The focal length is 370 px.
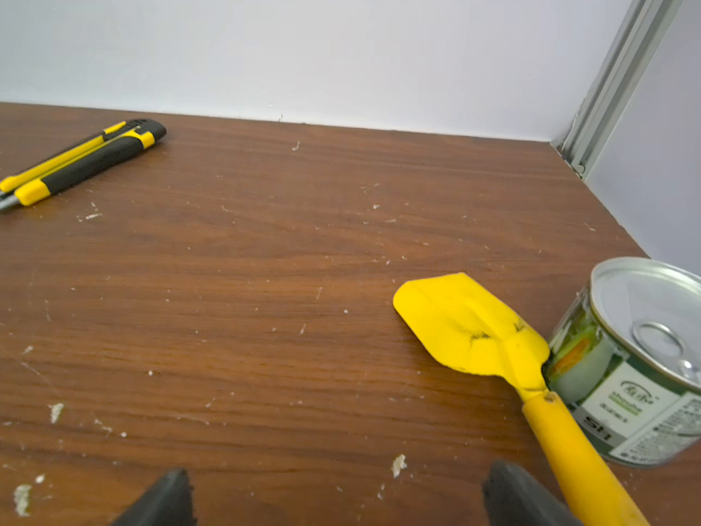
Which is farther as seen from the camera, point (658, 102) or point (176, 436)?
point (658, 102)

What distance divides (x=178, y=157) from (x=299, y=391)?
30.5cm

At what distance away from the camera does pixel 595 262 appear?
0.319 m

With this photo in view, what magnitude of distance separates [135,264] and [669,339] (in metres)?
0.313

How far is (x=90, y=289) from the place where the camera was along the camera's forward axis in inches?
9.37

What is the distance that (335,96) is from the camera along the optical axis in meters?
0.449

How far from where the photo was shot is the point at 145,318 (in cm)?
22.4

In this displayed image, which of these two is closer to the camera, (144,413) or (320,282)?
(144,413)

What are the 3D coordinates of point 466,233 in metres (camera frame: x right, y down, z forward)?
(0.102, -0.023, 0.333)

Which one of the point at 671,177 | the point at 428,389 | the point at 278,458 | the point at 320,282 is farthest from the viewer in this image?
the point at 671,177

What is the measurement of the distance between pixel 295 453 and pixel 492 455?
97mm

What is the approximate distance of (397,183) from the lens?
396 millimetres

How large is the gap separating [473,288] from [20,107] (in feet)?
1.812

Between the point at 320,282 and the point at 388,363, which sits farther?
the point at 320,282

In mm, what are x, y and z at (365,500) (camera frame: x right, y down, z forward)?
(6, 99, 160)

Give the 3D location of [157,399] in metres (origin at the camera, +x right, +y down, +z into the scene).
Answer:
(-0.103, 0.067, 0.184)

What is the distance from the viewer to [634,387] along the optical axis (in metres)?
0.162

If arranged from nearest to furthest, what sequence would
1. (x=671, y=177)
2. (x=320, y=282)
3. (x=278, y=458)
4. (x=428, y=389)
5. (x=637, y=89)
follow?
(x=278, y=458) → (x=428, y=389) → (x=320, y=282) → (x=671, y=177) → (x=637, y=89)

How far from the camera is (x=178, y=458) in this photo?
16.3cm

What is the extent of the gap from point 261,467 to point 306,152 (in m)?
0.340

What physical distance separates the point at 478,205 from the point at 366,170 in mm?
122

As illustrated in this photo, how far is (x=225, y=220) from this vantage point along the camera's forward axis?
1.035 ft

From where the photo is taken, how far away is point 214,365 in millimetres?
203
